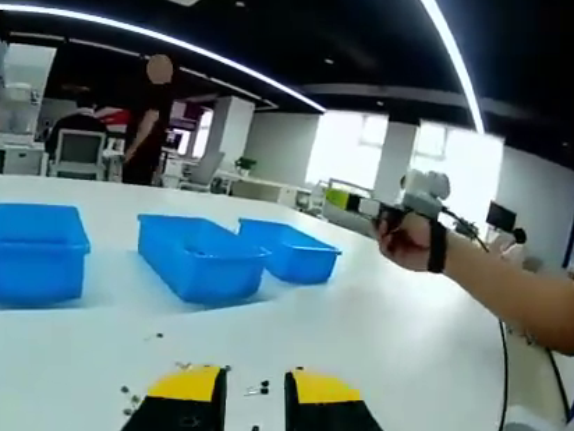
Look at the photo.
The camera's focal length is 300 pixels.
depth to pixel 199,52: 141 in.
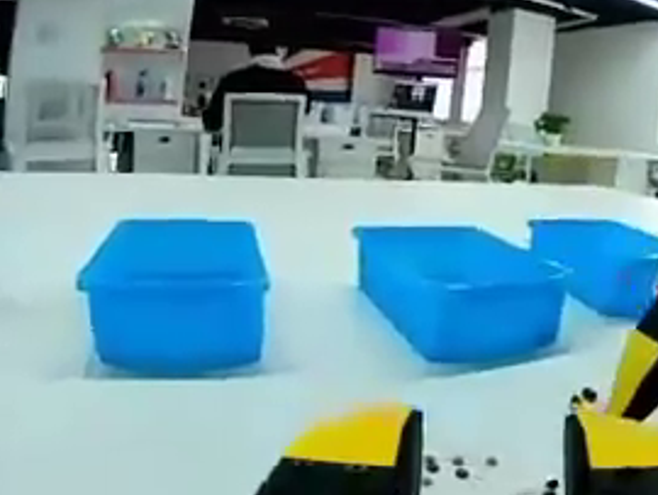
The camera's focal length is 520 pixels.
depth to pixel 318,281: 19 in.
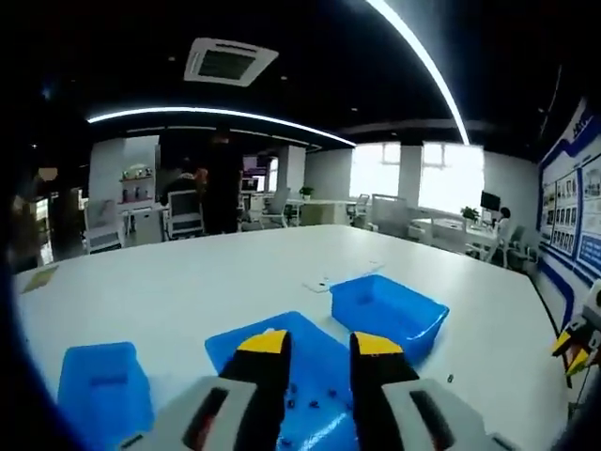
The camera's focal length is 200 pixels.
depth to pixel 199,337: 9 in.
